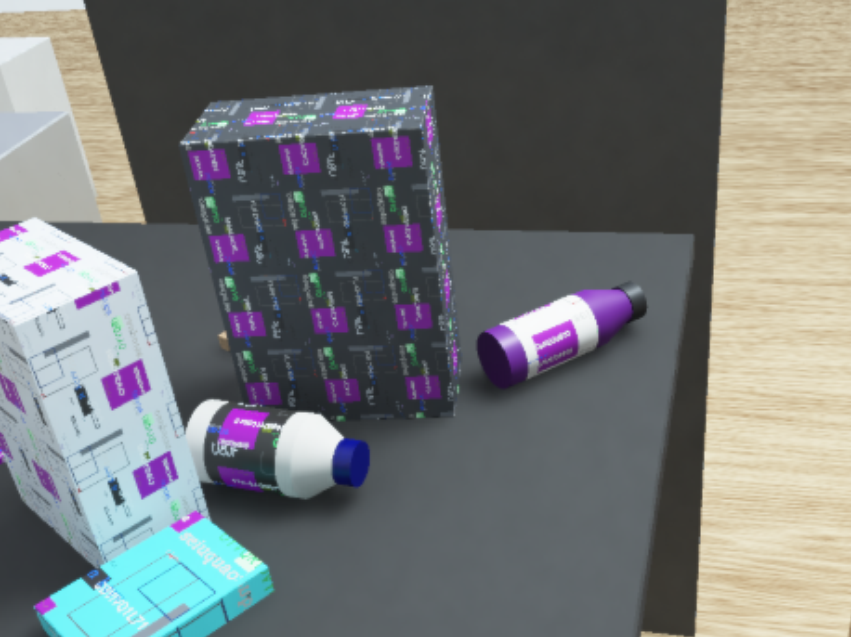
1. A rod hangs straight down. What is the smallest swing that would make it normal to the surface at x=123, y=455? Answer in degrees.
90
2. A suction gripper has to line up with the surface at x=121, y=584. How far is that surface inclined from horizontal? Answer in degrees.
0
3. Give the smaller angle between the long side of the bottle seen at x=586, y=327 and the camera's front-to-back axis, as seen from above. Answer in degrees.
62
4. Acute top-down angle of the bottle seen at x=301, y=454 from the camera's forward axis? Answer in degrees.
65
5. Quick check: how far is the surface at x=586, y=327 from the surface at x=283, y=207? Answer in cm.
24.2
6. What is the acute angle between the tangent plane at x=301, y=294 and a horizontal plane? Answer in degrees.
90
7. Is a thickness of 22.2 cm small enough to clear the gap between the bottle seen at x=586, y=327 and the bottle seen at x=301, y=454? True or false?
false
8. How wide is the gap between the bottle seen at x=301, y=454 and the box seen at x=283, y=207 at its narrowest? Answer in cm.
2.9
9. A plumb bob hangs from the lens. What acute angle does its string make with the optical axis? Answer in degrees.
60
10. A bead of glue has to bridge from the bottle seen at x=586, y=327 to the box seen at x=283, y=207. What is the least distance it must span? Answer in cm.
1.5
